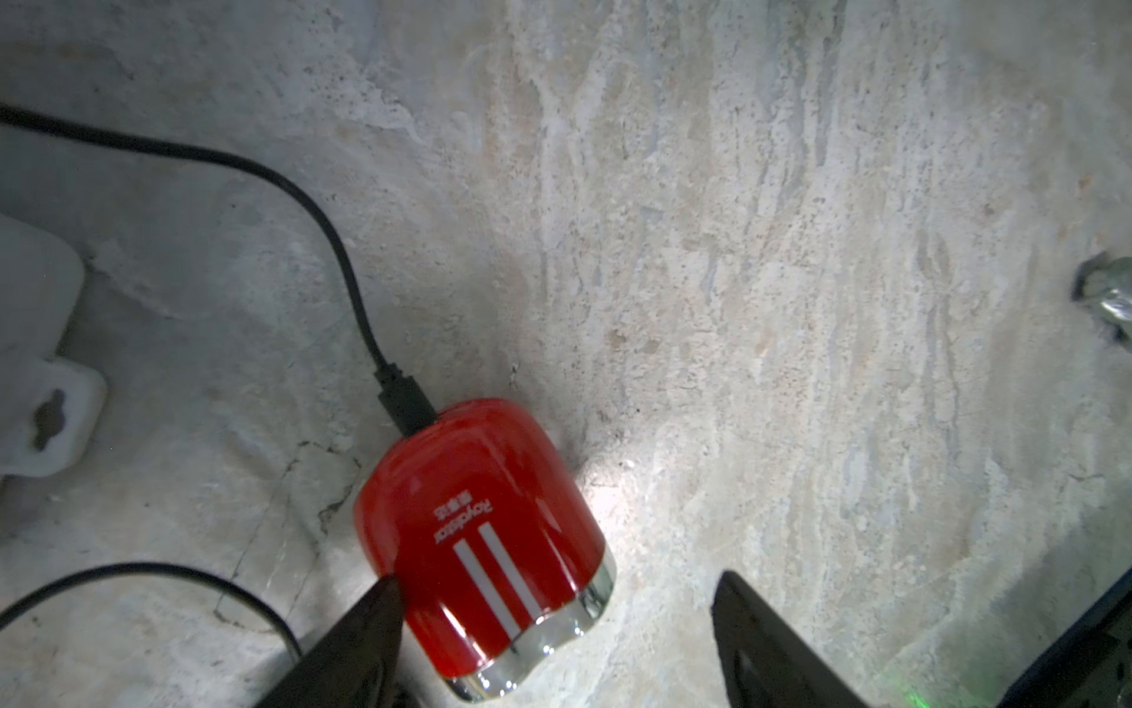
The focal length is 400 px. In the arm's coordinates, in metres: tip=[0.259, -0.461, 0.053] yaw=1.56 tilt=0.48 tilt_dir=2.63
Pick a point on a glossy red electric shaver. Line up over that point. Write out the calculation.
Glossy red electric shaver: at (483, 539)
Going straight down, the gripper lands at: (557, 580)
Gap right in the picture ≈ -0.018 m
Gap up in the picture ≈ 0.010 m
Picture right, in the arm's axes = (cos(yaw), sin(yaw)) = (cos(1.56), sin(1.56)) = (0.011, 1.000)
Picture up, in the arm's axes = (-sin(yaw), cos(yaw)) = (-1.000, 0.011)
Move = gap right × picture right + gap up × picture up = -0.018 × (0.011, 1.000) + 0.010 × (-1.000, 0.011) = (-0.010, -0.018) m
Goal = tip + move = (0.259, -0.461) + (-0.010, -0.018) = (0.249, -0.479) m
Length of the move = √((-0.010)² + (-0.018)²) = 0.021 m
Lined up before moving (within 0.02 m)? 0.021 ≥ 0.02, so no
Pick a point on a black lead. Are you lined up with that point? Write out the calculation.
Black lead: at (344, 258)
Going straight down, the gripper lands at: (557, 580)
Gap right in the picture ≈ -0.055 m
Gap up in the picture ≈ 0.077 m
Picture right, in the arm's axes = (cos(yaw), sin(yaw)) = (cos(1.56), sin(1.56)) = (0.011, 1.000)
Picture up, in the arm's axes = (-sin(yaw), cos(yaw)) = (-1.000, 0.011)
Move = gap right × picture right + gap up × picture up = -0.055 × (0.011, 1.000) + 0.077 × (-1.000, 0.011) = (-0.078, -0.054) m
Goal = tip + move = (0.259, -0.461) + (-0.078, -0.054) = (0.181, -0.515) m
Length of the move = √((-0.078)² + (-0.054)²) = 0.095 m
Lined up (within 0.02 m)? 0.095 ≥ 0.02, so no
